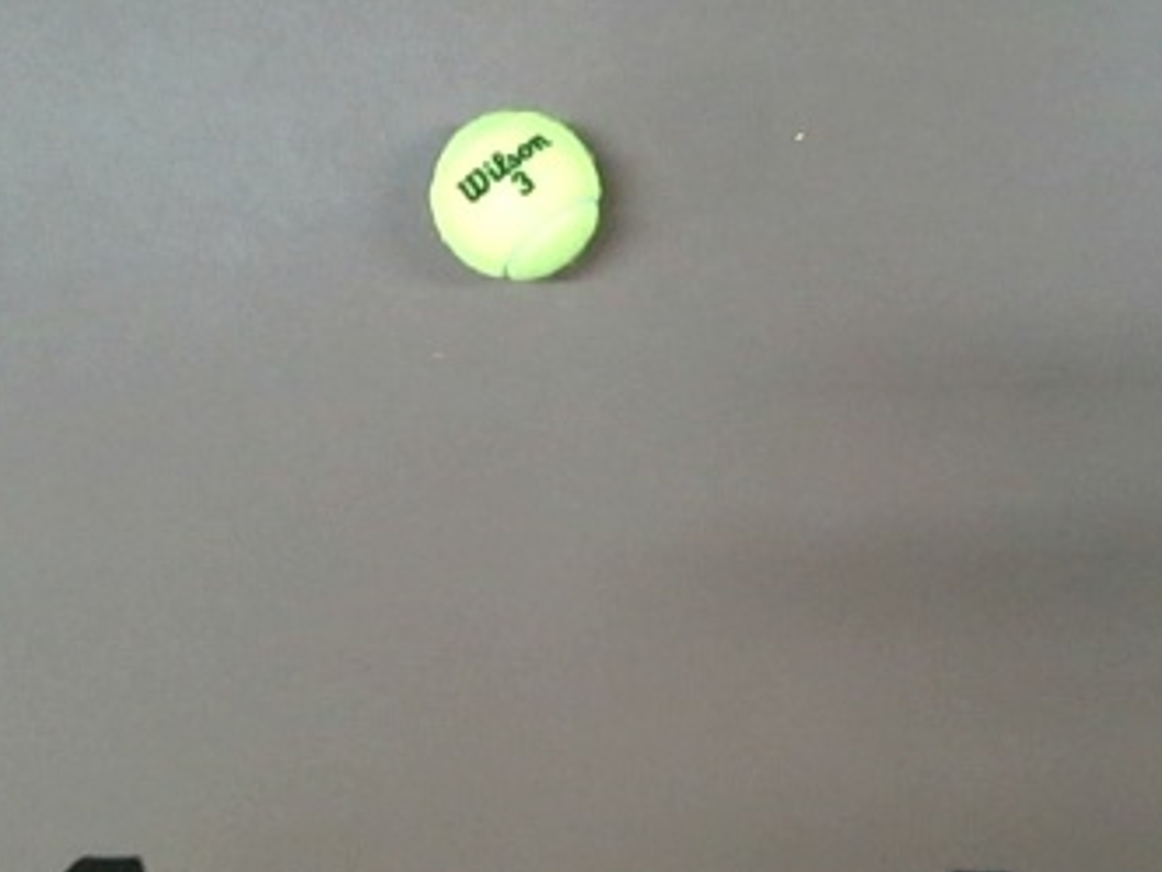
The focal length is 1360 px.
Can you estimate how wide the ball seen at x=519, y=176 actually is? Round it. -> 7cm
